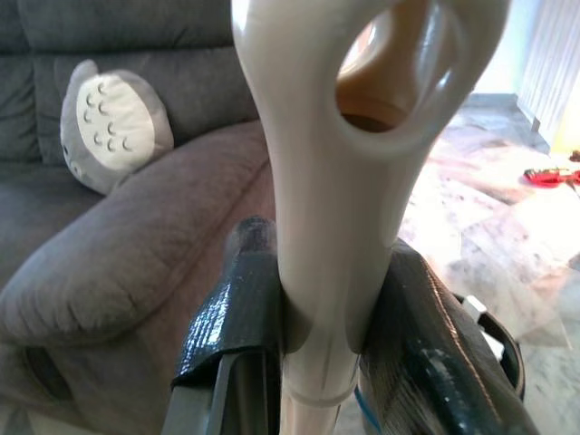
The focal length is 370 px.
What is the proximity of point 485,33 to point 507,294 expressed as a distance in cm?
121.0

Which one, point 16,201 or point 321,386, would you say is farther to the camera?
point 16,201

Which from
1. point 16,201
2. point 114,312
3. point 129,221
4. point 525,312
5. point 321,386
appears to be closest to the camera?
point 321,386

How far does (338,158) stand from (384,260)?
21 millimetres

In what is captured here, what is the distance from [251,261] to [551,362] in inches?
43.20

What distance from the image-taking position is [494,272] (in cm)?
116.3

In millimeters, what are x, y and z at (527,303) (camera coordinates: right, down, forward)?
(679, 251, 1047)

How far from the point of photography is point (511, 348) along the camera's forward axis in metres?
0.64

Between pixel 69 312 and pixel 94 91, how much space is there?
57.7 centimetres

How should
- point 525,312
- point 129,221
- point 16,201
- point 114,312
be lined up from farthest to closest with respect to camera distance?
1. point 525,312
2. point 16,201
3. point 129,221
4. point 114,312

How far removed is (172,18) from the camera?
33.94 inches

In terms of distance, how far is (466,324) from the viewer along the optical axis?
61 mm

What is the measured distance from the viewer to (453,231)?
4.438 ft

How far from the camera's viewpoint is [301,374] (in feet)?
0.29

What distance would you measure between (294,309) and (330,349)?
0.01m

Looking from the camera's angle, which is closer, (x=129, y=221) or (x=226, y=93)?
(x=129, y=221)

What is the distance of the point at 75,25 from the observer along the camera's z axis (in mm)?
937

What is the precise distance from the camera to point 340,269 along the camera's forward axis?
0.06 metres

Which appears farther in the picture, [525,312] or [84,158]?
[525,312]

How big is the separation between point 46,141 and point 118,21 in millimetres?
426

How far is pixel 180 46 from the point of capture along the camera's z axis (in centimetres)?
89.3

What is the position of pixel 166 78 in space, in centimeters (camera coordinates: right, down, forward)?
(-30.4, -33.4, 89.0)

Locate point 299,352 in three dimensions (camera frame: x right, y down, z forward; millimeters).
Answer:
(2, 30, 80)
